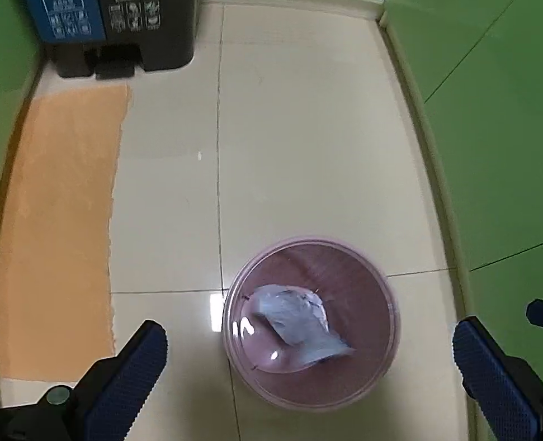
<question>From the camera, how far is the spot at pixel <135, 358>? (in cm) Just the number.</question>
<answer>8.9</answer>
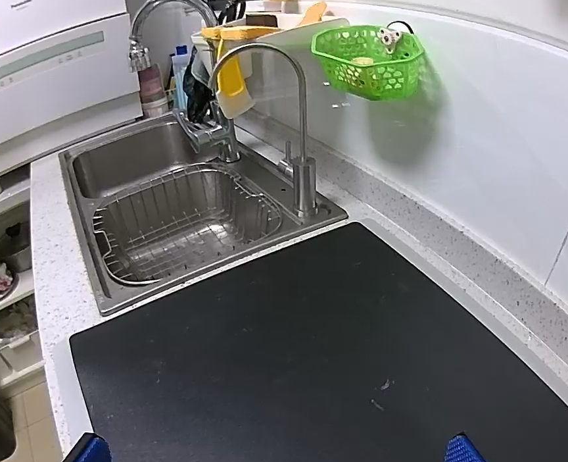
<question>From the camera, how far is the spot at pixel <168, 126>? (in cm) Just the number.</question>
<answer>111.1</answer>
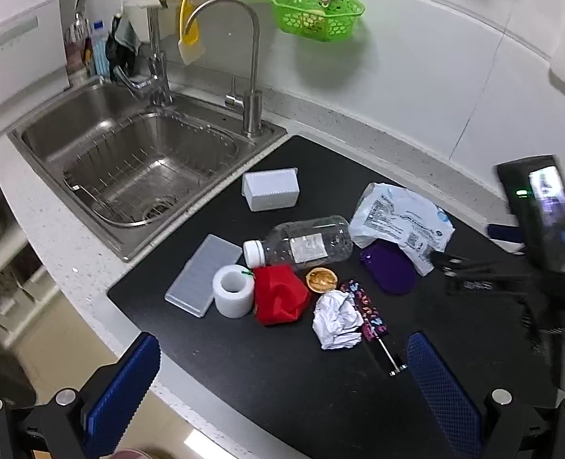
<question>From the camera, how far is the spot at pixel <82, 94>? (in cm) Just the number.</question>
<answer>73.0</answer>
